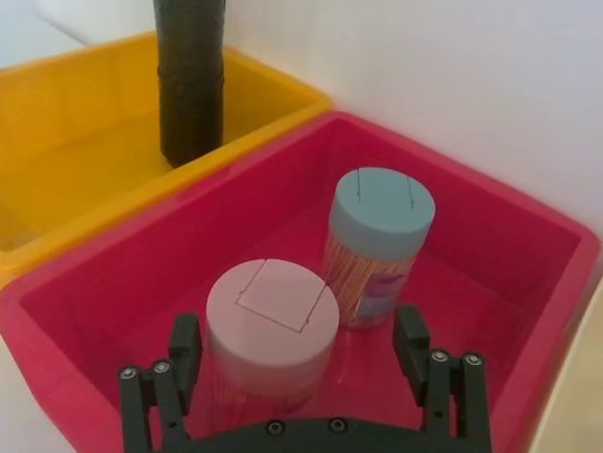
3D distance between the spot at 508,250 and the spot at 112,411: 0.228 metres
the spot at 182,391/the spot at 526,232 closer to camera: The spot at 182,391
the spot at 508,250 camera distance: 0.275 metres
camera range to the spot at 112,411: 0.146 metres
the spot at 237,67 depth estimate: 0.356 metres
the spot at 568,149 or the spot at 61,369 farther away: The spot at 568,149
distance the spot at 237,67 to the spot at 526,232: 0.236 metres
